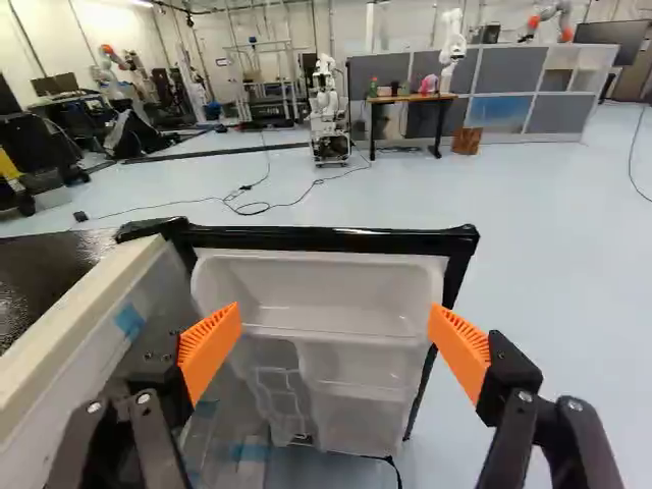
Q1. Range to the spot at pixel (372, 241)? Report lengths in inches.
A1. ~13.7 inches.

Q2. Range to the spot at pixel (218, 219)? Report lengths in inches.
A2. ~86.5 inches.

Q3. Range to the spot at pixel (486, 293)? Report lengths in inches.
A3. ~51.0 inches.

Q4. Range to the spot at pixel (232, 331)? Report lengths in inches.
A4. ~6.7 inches.

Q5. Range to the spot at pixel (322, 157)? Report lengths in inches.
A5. ~124.7 inches.

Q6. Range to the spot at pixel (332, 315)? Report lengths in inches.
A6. ~17.1 inches.

